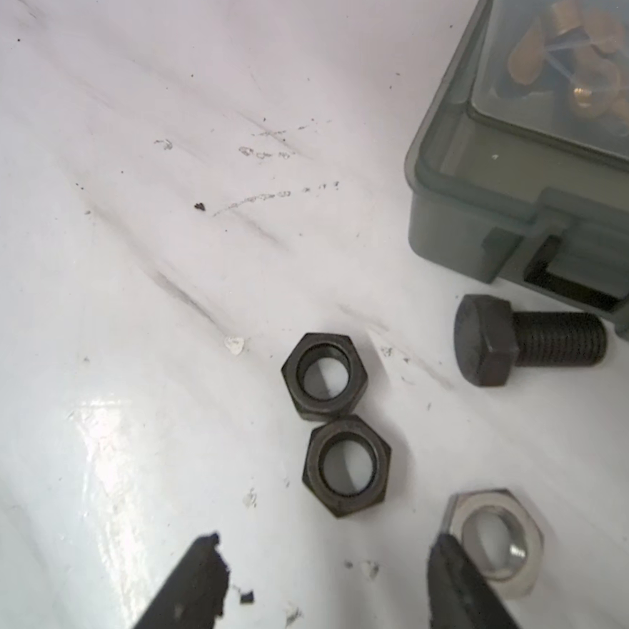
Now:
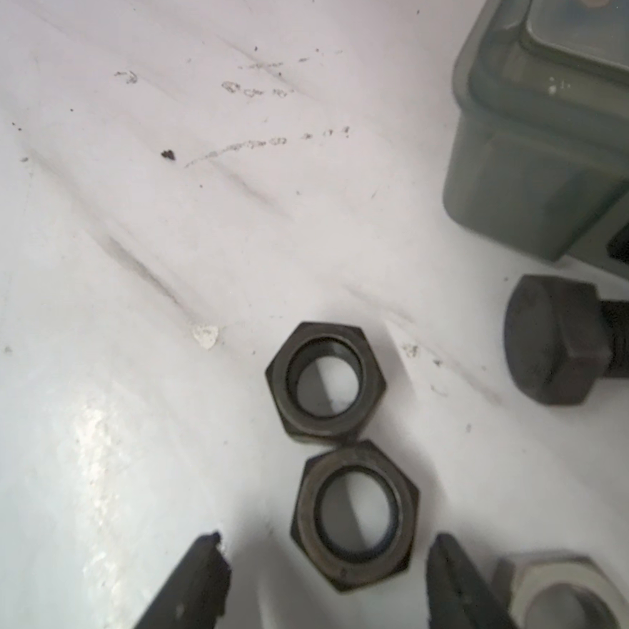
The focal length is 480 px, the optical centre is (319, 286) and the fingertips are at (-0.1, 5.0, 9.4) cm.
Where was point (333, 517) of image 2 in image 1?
[331, 468]
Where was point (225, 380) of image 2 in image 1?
[251, 376]
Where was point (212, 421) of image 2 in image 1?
[242, 407]
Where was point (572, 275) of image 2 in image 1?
[499, 294]
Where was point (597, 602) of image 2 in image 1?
[511, 517]
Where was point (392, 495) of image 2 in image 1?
[372, 451]
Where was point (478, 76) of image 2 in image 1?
[419, 166]
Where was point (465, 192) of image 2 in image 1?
[421, 236]
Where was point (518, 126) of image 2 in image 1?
[448, 200]
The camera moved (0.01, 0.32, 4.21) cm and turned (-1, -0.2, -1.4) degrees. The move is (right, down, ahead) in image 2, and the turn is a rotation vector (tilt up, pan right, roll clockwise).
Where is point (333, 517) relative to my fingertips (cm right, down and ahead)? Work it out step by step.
In image 1: (331, 468)
Lens distortion: small
Corrected for the turn = (331, 468) rotated by (1, 0.2, 1.4) degrees = (328, 459)
Shift in y = 459 - 517 = -58 px
Pixels from centre = 459 - 286 = 173 px
Depth = (focal length * move down - pixels from centre * move ahead) / shift = (480 * 0.32 - 173 * 4.21) / (-58) = (153.6 - 728.33) / (-58) = -574.73 / (-58) = 9.9 cm
Right of the camera ≈ 0.3 cm
Down from the camera ≈ 4.5 cm
From the fingertips = (right, down, depth) - fingertips = (0.3, 4.5, 9.9) - (-0.1, 5.0, 9.4) = (0.4, -0.5, 0.5) cm
Between the fingers? maybe
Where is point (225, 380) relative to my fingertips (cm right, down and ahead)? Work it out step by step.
In image 1: (251, 376)
Lens distortion: small
Corrected for the turn = (251, 376) rotated by (1, 0.2, 1.4) degrees = (251, 366)
Shift in x = 251 - 225 = 26 px
Pixels from centre = 251 - 319 = -68 px
Depth = (focal length * move right - pixels from centre * move ahead) / shift = (480 * 0.01 - (-68) * 4.21) / 26 = (4.8 - (-286.28)) / 26 = 291.08 / 26 = 11.2 cm
Right of the camera = (x - centre x) * depth / focal length = (225 - 319) * 11.2 / 480 = -2.2 cm
Down from the camera = (y - centre y) * depth / focal length = (380 - 286) * 11.2 / 480 = 2.2 cm
From the fingertips = (right, down, depth) - fingertips = (-2.2, 2.2, 11.2) - (-0.1, 5.0, 9.4) = (-2.1, -2.8, 1.8) cm
Between the fingers? no
